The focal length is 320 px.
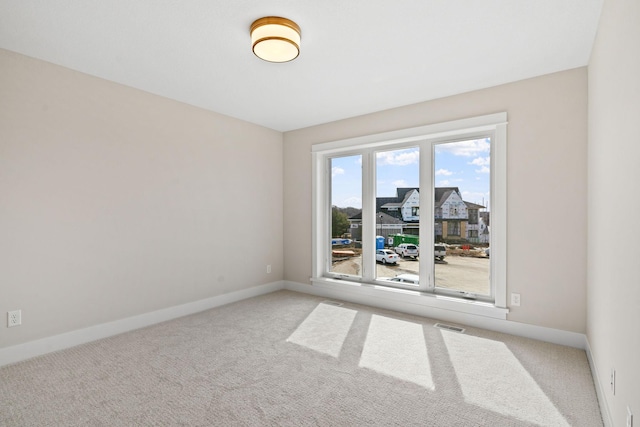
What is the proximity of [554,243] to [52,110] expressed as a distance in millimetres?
4757

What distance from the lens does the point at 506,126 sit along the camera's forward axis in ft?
10.6

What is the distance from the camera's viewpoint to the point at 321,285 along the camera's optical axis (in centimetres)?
471

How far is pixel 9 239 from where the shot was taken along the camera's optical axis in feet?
8.61

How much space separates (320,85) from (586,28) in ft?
7.13

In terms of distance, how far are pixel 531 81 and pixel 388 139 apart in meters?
1.57

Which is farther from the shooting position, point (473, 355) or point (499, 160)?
point (499, 160)

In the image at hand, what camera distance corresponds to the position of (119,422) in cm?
188

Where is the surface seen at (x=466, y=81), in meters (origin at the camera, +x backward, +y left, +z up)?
(-3.21, -1.48, 1.33)

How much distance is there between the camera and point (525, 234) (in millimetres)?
3146

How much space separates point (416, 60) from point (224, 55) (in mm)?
1655

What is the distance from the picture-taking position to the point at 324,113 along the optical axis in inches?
167

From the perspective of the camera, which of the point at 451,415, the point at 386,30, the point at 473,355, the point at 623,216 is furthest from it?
the point at 473,355

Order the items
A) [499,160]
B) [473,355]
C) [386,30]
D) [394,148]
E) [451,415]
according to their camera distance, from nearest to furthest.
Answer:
[451,415] → [386,30] → [473,355] → [499,160] → [394,148]

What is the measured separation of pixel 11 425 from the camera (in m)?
1.85

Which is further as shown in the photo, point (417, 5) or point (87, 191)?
point (87, 191)

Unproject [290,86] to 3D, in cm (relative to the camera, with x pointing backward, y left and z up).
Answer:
(-335, 31, 134)

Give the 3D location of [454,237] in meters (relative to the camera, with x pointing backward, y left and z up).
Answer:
(-3.74, -1.58, -0.28)

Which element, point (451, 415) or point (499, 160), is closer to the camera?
point (451, 415)

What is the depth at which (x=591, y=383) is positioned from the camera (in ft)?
7.51

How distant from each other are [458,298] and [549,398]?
1.55 meters

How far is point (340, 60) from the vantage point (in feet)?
9.16

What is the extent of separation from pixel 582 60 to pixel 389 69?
164 cm
